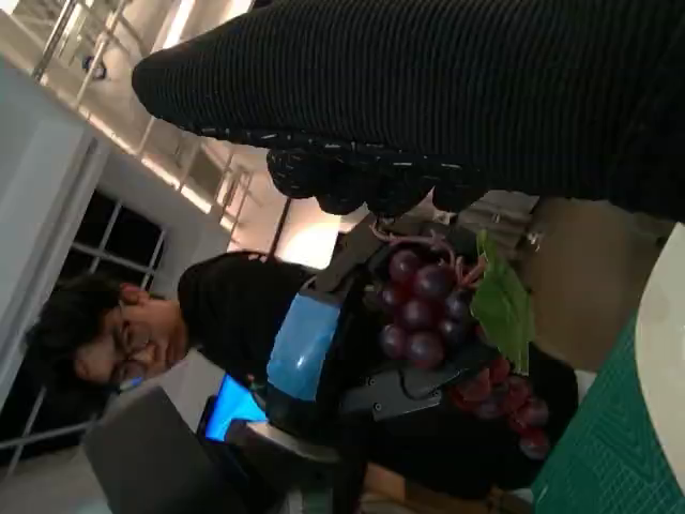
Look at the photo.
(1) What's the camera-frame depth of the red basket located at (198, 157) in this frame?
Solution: I can't see the red basket here.
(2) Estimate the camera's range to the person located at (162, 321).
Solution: 70.5cm
